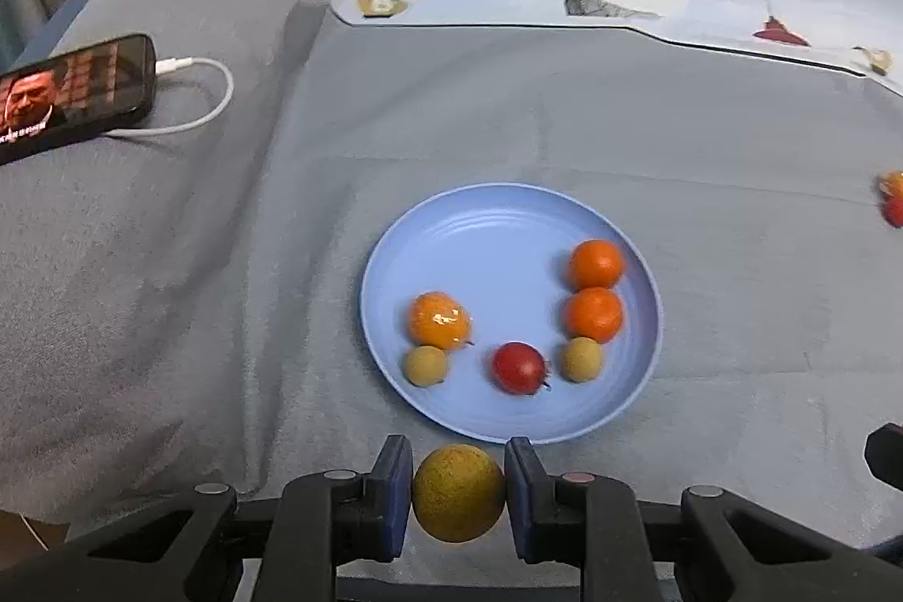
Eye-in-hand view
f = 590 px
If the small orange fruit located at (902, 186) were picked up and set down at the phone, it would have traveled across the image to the left.
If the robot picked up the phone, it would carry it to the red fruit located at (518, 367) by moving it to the right in the frame.
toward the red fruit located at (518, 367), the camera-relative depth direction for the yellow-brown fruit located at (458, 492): farther
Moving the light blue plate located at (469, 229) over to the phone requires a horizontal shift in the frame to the left.
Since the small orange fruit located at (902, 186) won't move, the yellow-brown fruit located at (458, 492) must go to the right in the image to meet it.
